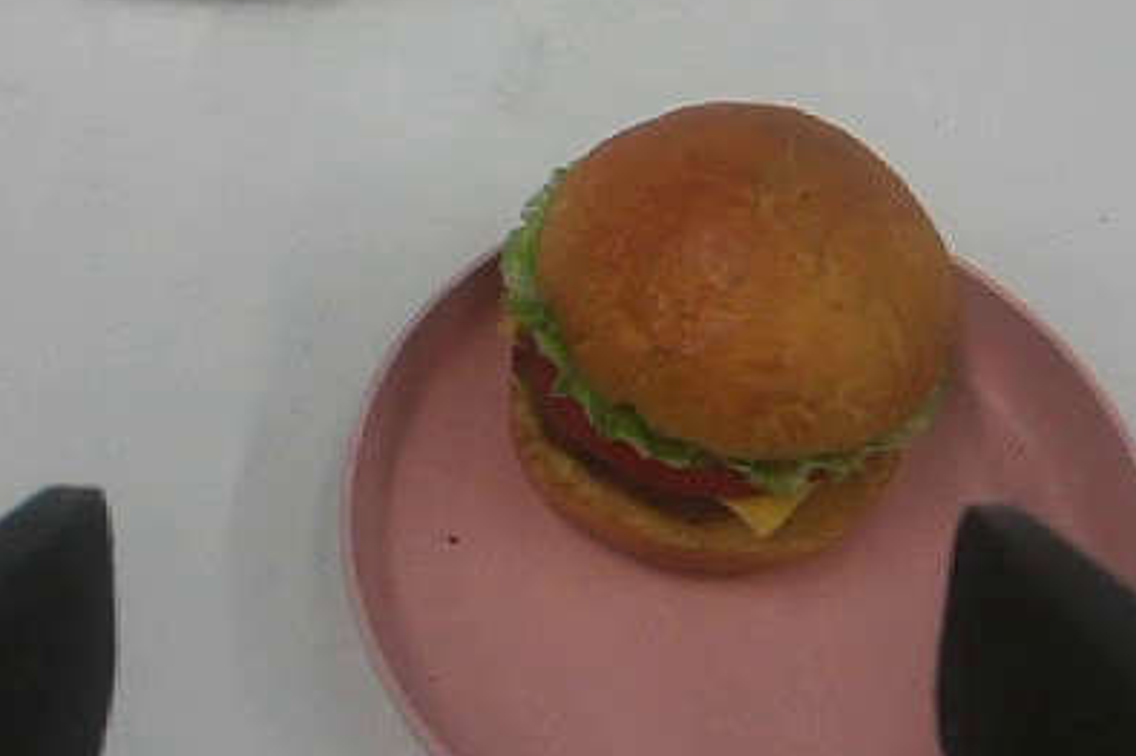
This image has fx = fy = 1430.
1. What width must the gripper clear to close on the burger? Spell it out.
Eleven centimetres
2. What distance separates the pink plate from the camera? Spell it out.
Thirty-four centimetres
